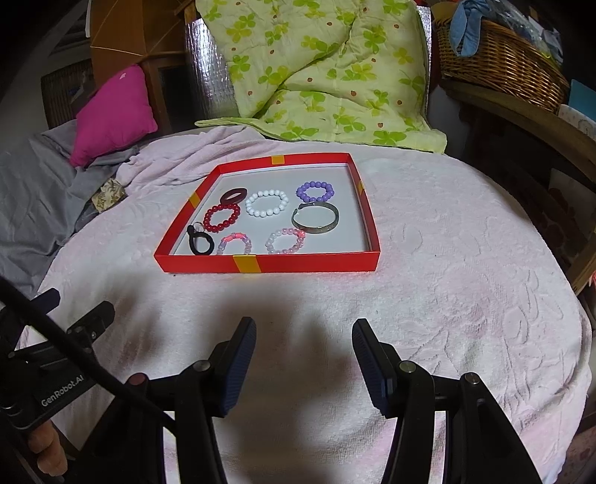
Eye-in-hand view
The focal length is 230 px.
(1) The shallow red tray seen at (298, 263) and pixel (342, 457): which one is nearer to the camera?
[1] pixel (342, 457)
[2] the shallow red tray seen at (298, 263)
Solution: 1
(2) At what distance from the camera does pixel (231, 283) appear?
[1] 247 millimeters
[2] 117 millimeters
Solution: 1
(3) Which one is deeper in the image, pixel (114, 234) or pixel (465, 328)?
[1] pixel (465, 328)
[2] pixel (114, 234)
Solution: 2
